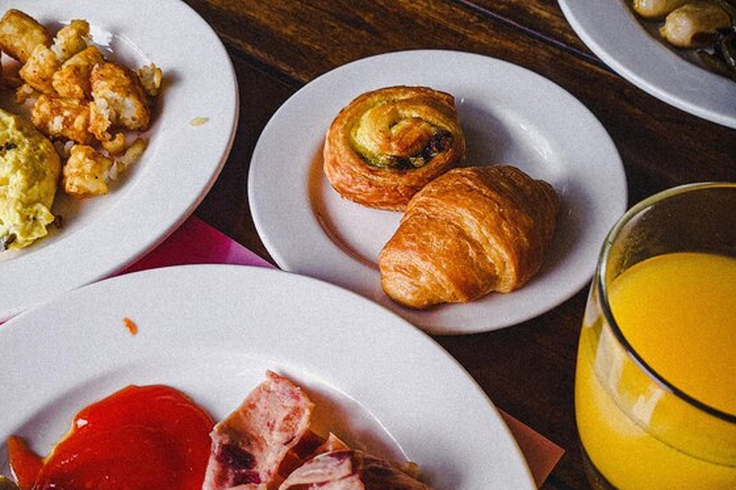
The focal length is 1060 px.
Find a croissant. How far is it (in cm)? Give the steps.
Pixel: (469, 237)
Endpoints: (381, 283), (555, 192)
Size in pixels = sqrt((555 - 381)^2 + (283 - 192)^2) = 196 px
Real size ≈ 8.4 cm
Distance = focal length * real size / size in pixels = 1060 * 8.4 / 196 = 45.4 cm
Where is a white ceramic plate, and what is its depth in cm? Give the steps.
Pixel: (490, 137)
Endpoints: (249, 181), (624, 179)
Size in pixels = sqrt((624 - 249)^2 + (181 - 179)^2) = 375 px
Real size ≈ 17.9 cm
Distance = focal length * real size / size in pixels = 1060 * 17.9 / 375 = 50.6 cm
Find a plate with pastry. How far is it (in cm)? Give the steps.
Pixel: (438, 187)
Endpoints: (251, 166), (624, 208)
Size in pixels = sqrt((624 - 251)^2 + (208 - 166)^2) = 375 px
Real size ≈ 17.5 cm
Distance = focal length * real size / size in pixels = 1060 * 17.5 / 375 = 49.5 cm
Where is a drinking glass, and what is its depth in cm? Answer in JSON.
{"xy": [670, 359], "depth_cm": 37.7}
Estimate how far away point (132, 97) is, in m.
0.542
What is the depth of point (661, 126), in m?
0.523
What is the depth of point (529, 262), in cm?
44.6
